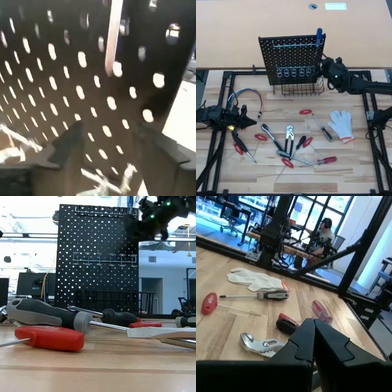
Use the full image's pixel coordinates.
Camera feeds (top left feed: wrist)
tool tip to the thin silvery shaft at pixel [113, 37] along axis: 6 mm
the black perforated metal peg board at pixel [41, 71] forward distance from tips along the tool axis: 37 mm
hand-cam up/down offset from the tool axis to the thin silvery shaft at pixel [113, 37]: 53 mm up
